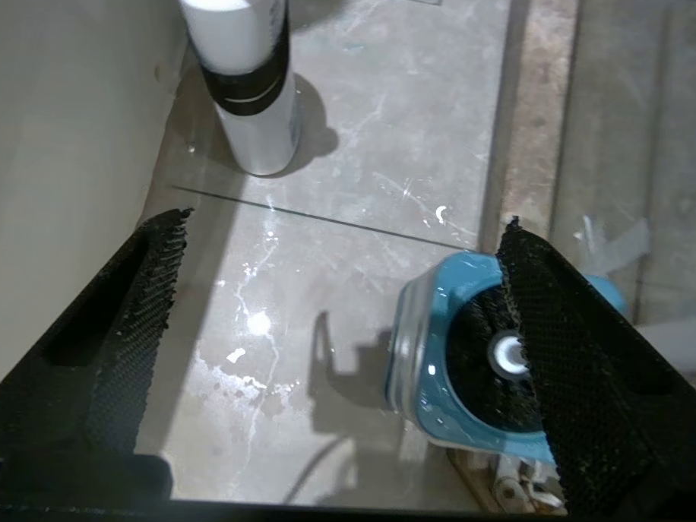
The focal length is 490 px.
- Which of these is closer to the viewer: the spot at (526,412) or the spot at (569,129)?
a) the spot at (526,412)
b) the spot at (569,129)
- a)
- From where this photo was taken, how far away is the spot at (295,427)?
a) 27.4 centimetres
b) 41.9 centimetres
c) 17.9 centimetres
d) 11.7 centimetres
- b)
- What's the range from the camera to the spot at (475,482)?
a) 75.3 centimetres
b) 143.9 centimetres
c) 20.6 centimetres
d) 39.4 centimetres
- d)
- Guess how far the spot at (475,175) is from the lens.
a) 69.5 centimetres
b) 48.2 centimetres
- b)
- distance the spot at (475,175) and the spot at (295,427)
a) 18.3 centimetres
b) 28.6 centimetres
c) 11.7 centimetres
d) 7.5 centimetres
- b)
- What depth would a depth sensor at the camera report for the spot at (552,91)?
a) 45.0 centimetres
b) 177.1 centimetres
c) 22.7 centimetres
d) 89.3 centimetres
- a)
